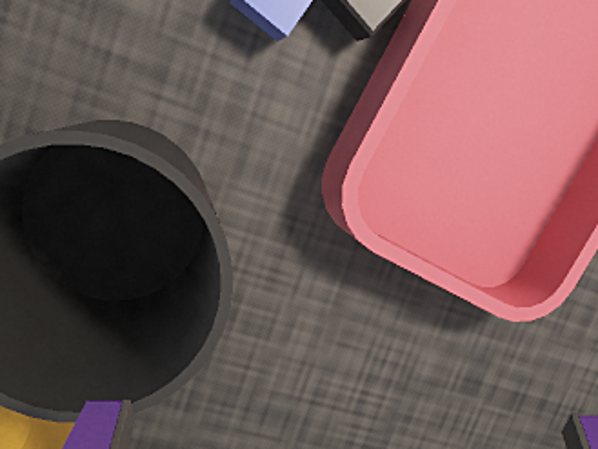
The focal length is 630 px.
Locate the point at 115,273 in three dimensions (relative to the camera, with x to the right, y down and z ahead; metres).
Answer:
(-0.072, 0.020, 0.249)

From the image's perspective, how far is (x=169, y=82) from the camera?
0.245 m

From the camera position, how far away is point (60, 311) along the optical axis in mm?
221

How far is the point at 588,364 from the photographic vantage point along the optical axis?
305mm

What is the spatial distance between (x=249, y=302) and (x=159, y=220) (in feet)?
0.168

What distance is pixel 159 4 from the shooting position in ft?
0.784

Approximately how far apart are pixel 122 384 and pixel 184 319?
3.2 cm

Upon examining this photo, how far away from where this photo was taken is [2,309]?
188 millimetres

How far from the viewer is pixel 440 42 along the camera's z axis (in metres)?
0.258

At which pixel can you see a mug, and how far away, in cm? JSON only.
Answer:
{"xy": [59, 262], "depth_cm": 24.5}

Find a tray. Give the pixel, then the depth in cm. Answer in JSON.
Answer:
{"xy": [531, 99], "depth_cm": 27.0}

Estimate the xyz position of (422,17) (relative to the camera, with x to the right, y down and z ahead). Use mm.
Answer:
(44, -74, 232)

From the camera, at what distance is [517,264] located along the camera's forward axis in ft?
0.930

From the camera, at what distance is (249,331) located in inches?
10.57
